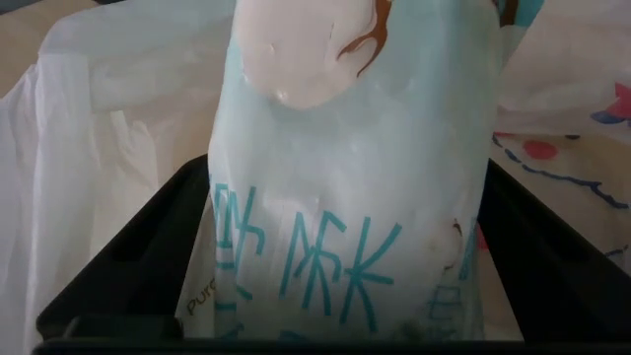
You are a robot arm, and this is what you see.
How far is the spot at 120,57 from me, looking through this camera in centimeters? Roughly is fine. Write numbers in words.
Answer:
Fourteen centimetres
which is nearer, the spot at 174,19 or the spot at 179,159
Answer:
The spot at 174,19
Next, the distance between the spot at 186,69 and the spot at 591,158. (Unit: centimeters) Roughly is fine. Write numbers in words.
Answer:
Twenty-one centimetres
Range to the spot at 584,136 in centimeters? Roughly is fine. Write numbers in words.
Answer:
Seventeen centimetres
Range to the spot at 186,69 in centimeters? Roughly is fine. Write numbers in words.
Answer:
Seventeen centimetres
Find out if the spot at 557,194 is farther than 7 centimetres from the camera
(yes/no)
Answer:
Yes
So how far away from us is the spot at 591,158 in this picture in centimeters? Roughly is fine. Write numbers in words.
Answer:
Sixteen centimetres
What distance separates the spot at 557,194 from the spot at 120,57 in centimeters? Roughly is fine. Write numbers in words.
Answer:
Twenty-one centimetres
